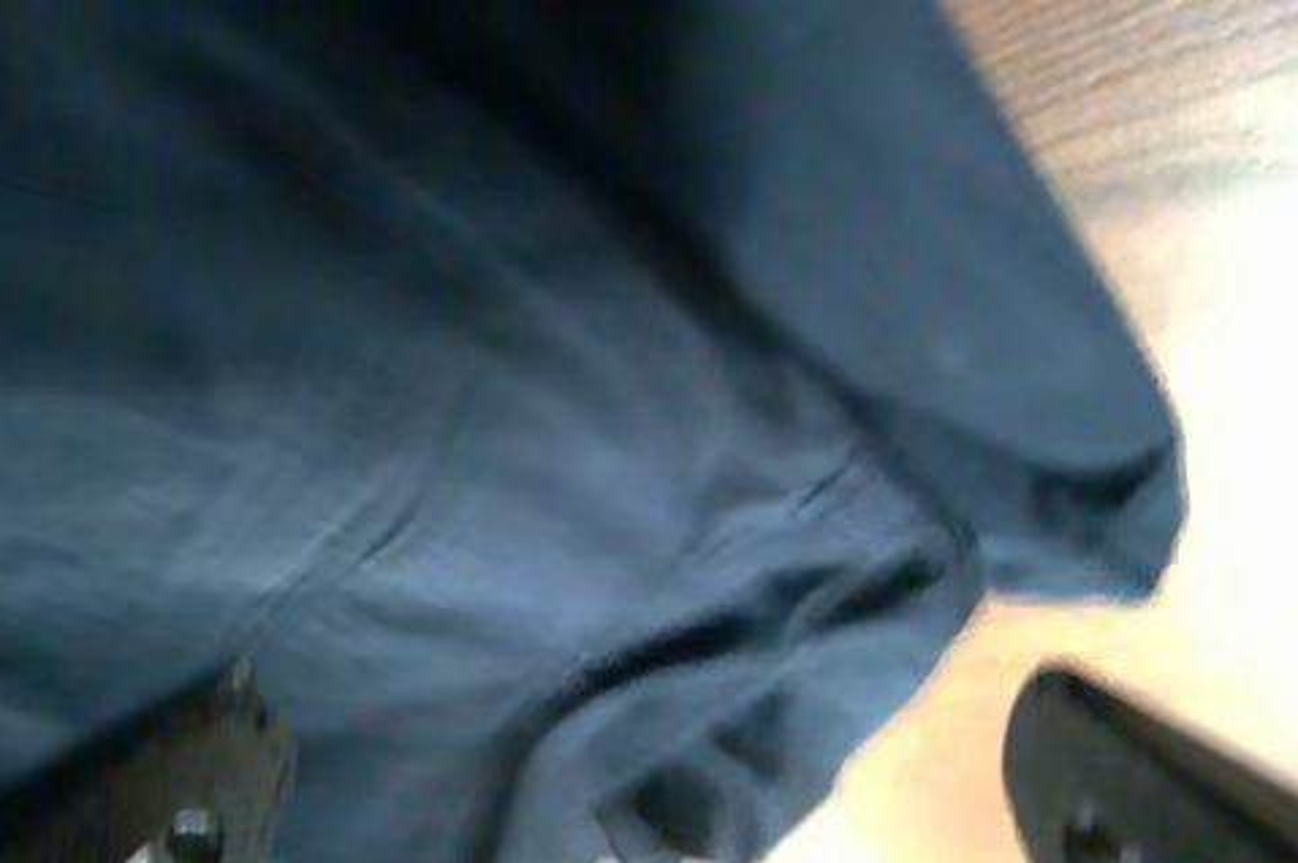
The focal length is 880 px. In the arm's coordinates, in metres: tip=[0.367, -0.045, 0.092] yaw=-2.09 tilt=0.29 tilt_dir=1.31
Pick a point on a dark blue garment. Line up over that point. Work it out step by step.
Dark blue garment: pixel (506, 356)
Where the gripper would land: (769, 456)
Error right in the image ≈ -0.048 m
Error up in the image ≈ 0.020 m
Image right, in the arm's axes = (cos(yaw), sin(yaw)) = (cos(-2.09), sin(-2.09)) = (-0.496, -0.868)
Image up, in the arm's axes = (-sin(yaw), cos(yaw)) = (0.868, -0.496)
Move = error right · image right + error up · image up = -0.048 · (-0.496, -0.868) + 0.020 · (0.868, -0.496) = (0.041, 0.032) m
Goal = tip + move = (0.367, -0.045) + (0.041, 0.032) = (0.408, -0.013) m
Distance to move = √(0.041² + 0.032²) = 0.052 m
Lined up to begin with (within 0.02 m)? 0.052 ≥ 0.02, so no
